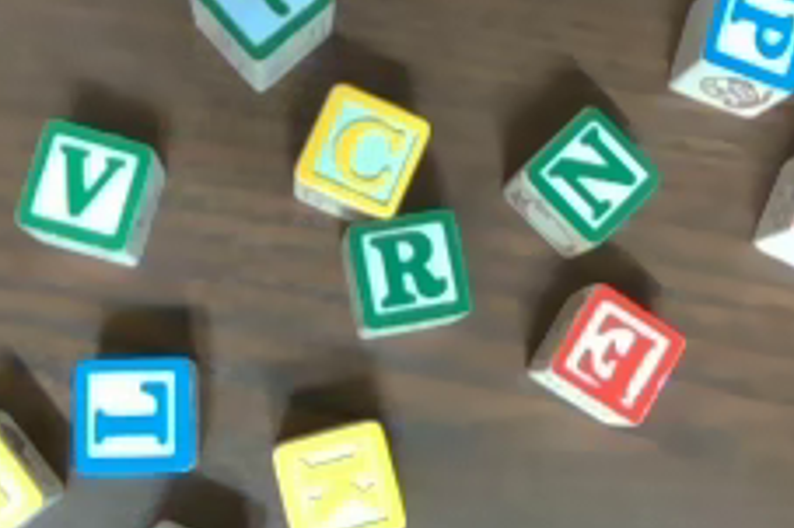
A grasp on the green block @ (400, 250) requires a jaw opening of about 3.2 cm.
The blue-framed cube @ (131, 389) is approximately 3.2 cm in width.
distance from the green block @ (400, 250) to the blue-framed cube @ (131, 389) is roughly 8.1 cm
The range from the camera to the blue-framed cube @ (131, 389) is 30.0 cm.
